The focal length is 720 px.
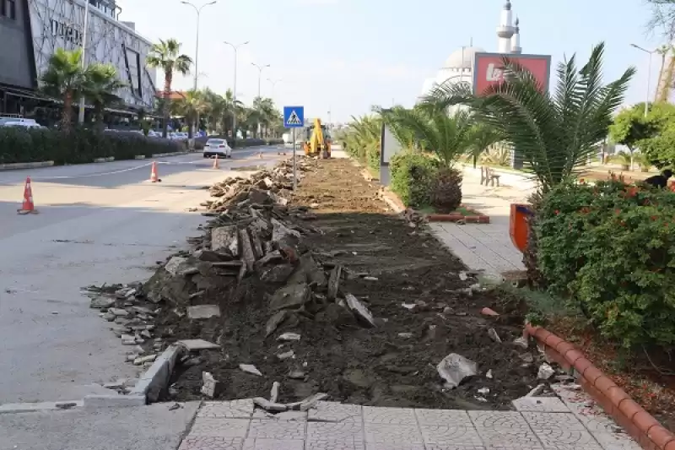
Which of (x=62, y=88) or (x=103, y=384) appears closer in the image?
(x=103, y=384)

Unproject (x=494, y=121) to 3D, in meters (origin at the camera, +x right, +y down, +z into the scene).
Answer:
(2.04, -1.35, 9.43)

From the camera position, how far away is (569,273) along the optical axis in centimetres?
623

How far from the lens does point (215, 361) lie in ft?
19.1

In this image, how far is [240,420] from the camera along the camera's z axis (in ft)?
15.0

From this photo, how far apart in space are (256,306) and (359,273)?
278cm

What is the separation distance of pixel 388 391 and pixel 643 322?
71.7 inches

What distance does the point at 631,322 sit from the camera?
486cm

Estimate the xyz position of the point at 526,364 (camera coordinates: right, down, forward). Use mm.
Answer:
(1531, 1130, 5887)

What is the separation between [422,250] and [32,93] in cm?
4932

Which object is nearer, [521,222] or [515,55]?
[521,222]

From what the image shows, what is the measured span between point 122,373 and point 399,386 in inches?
84.6

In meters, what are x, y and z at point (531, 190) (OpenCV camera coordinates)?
(2.87, -0.51, 10.70)

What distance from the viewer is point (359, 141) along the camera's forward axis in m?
43.8

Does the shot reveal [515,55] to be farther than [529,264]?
Yes

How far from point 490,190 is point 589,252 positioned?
22.3 meters

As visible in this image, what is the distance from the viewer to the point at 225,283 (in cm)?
762

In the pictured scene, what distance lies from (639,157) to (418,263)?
3870cm

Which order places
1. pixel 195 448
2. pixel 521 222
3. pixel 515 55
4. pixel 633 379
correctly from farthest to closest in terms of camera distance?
pixel 515 55, pixel 521 222, pixel 633 379, pixel 195 448

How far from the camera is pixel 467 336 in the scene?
6.43 metres

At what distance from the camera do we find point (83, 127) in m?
39.5

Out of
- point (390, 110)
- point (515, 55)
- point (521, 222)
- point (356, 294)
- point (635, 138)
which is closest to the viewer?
point (356, 294)

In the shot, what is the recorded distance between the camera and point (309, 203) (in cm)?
2002
